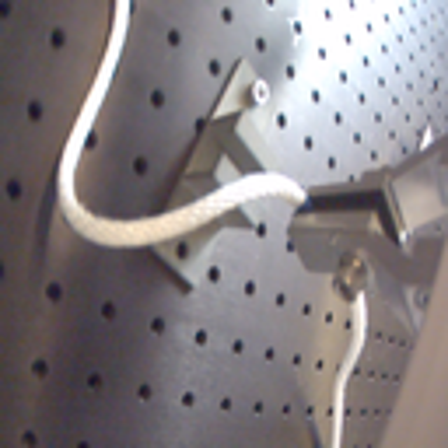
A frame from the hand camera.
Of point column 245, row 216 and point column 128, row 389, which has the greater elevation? point column 245, row 216
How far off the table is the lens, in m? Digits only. 0.150
